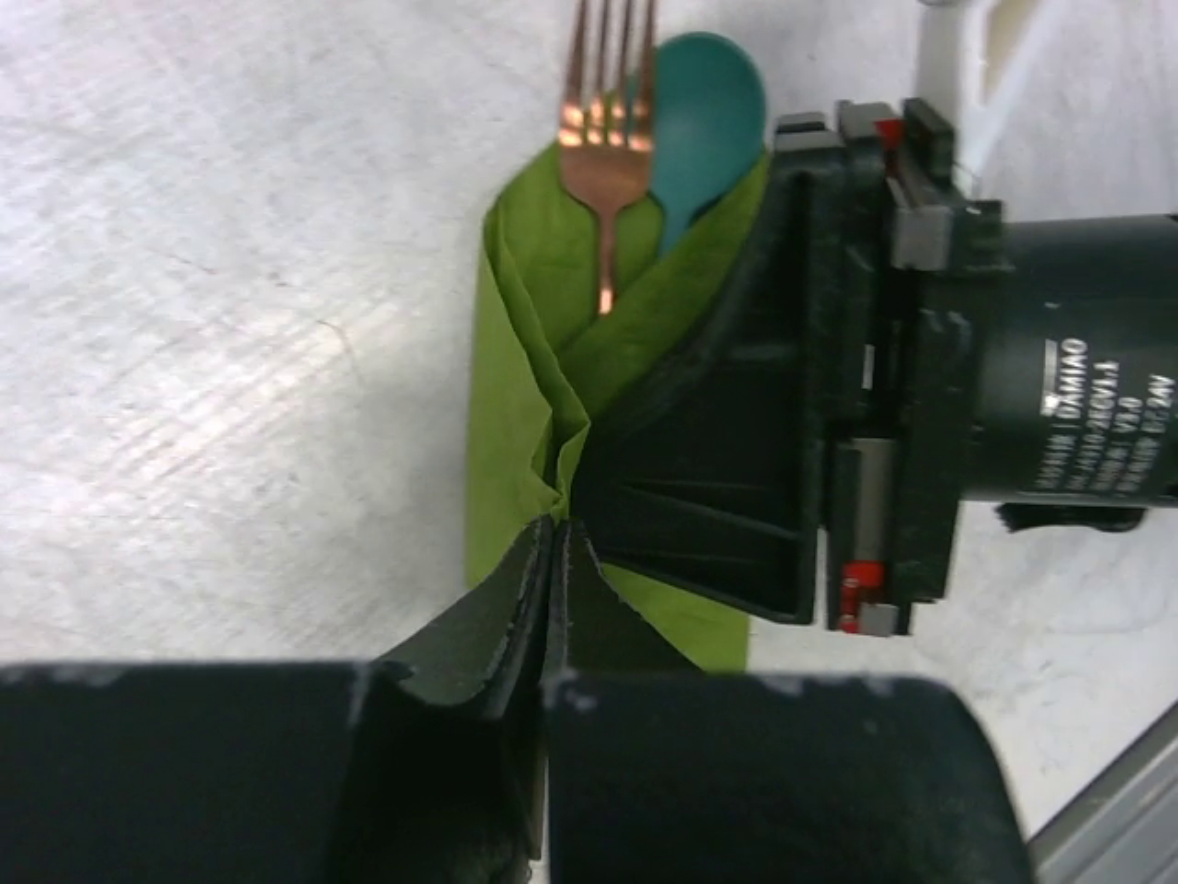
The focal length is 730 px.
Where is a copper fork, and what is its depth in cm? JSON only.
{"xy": [608, 129], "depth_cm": 20.5}
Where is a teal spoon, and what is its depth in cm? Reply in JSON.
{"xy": [709, 91], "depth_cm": 20.2}
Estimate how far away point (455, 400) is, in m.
0.21
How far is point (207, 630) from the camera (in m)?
0.19
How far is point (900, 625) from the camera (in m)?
0.14
